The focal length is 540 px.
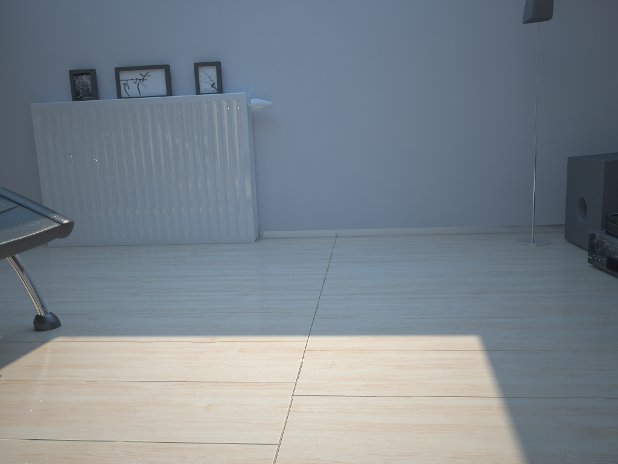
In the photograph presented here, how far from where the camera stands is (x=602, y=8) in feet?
8.75

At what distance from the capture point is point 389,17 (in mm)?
2773

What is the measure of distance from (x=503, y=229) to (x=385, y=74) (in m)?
1.04

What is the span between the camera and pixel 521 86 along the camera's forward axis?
109 inches

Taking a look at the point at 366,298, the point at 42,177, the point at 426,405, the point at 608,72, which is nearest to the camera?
the point at 426,405

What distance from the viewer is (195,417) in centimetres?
108

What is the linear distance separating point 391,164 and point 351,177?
0.74 ft

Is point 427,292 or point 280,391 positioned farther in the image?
point 427,292

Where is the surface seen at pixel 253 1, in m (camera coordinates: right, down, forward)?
(-0.29, -1.22, 2.83)

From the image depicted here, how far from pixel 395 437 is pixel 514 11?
245cm

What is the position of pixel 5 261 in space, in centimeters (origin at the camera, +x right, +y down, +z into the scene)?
(-154, 15, 271)

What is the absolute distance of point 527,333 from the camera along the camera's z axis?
4.77ft

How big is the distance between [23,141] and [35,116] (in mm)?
249

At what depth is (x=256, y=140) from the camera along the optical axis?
2951mm

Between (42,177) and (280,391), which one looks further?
(42,177)

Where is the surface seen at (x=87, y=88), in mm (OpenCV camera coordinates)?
(-1220, -791, 2952)

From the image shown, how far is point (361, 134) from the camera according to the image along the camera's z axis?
2890 mm

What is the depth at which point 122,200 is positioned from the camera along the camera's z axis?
296cm

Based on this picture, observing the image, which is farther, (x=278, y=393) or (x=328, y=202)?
(x=328, y=202)

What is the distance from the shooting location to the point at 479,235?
2853 millimetres

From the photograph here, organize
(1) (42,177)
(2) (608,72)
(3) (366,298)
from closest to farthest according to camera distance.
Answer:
(3) (366,298)
(2) (608,72)
(1) (42,177)

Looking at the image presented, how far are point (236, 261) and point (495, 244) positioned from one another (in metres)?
1.26

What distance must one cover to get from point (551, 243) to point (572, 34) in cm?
107
